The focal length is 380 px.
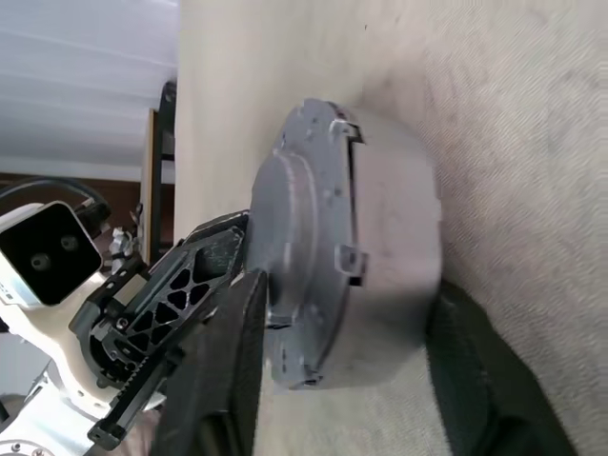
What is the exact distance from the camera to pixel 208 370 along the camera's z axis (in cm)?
6.4

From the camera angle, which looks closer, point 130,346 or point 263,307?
point 263,307

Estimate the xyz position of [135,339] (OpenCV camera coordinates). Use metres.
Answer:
(-0.072, 0.048, 0.159)

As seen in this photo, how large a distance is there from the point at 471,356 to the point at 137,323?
0.135m

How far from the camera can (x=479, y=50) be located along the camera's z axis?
0.316 ft

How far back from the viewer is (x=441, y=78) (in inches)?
4.24

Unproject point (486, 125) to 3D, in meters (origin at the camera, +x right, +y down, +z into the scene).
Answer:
(0.045, -0.026, 0.093)

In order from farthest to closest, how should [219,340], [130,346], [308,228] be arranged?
[130,346] → [308,228] → [219,340]

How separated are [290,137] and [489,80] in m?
0.054

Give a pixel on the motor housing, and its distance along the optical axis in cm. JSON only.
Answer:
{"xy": [395, 266], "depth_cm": 8.1}

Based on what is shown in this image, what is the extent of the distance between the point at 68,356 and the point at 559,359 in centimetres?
17.5

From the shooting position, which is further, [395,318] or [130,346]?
[130,346]

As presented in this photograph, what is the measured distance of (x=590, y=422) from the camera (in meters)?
0.072

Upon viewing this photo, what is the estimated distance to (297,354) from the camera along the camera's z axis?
10.0cm

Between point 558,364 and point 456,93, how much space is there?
70 mm

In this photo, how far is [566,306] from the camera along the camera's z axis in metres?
0.076

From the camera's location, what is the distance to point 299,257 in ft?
0.317

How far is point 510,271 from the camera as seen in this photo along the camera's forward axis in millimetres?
86
